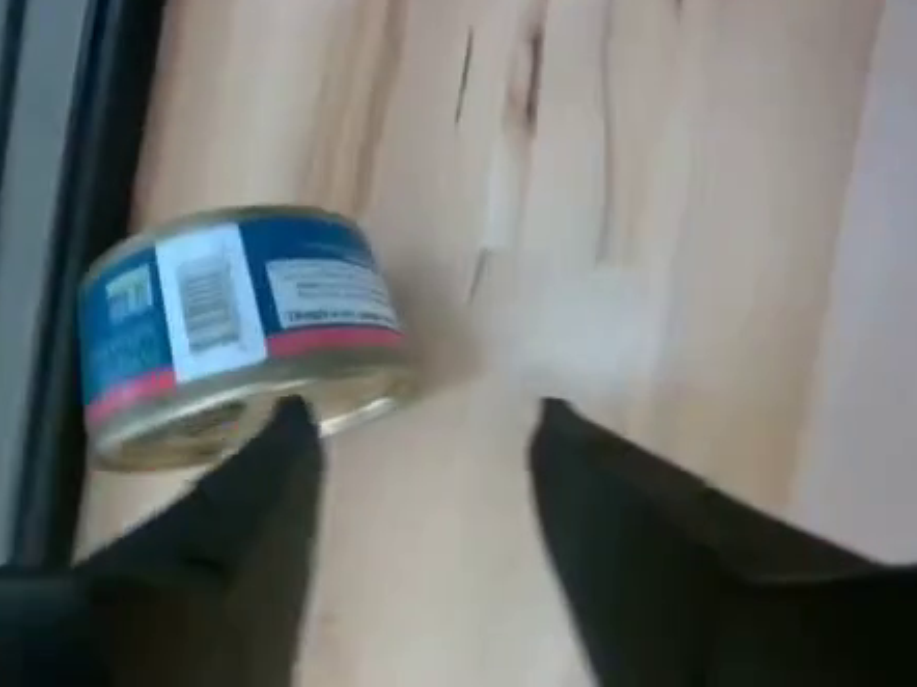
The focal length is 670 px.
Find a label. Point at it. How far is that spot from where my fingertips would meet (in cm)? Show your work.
Where the fingertips would meet: at (423, 437), depth ≈ 11.0 cm
Label: at (260, 289), depth ≈ 14.1 cm
Ahead = object depth - fingertip depth = 14.1 - 11.0 = 3.1 cm
Right of the fingertips ≈ -3.1 cm
Down from the fingertips ≈ -2.5 cm
Straight-line distance = sqrt(ahead^2 + right^2 + down^2) = sqrt(3.1^2 + (-3.1)^2 + (-2.5)^2) = 5.0 cm
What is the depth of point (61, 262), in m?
0.246
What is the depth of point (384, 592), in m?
0.202
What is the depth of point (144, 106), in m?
0.254
